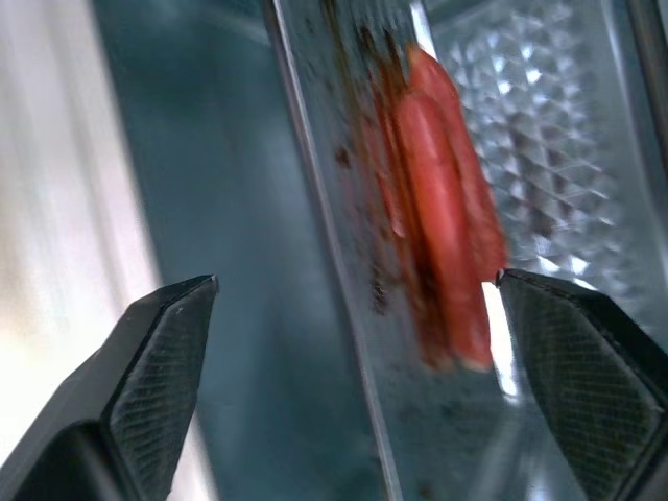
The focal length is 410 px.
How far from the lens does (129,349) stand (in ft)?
0.207

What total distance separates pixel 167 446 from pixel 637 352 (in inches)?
3.01

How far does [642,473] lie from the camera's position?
59mm

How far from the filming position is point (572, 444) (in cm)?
6.9

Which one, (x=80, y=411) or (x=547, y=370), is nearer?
(x=80, y=411)

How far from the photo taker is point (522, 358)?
91 mm

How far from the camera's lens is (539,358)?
8.3cm

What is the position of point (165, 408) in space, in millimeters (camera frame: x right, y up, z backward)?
(-28, -27, -69)

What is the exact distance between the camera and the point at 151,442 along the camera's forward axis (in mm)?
64

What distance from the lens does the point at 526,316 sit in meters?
0.086

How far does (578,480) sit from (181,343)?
73mm

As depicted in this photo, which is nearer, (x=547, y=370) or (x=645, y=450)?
(x=645, y=450)

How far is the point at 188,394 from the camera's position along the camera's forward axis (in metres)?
0.080

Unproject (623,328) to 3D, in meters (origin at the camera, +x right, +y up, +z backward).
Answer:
(0.047, -0.013, -0.065)

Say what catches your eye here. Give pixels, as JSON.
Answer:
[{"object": "tray", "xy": [585, 136]}]
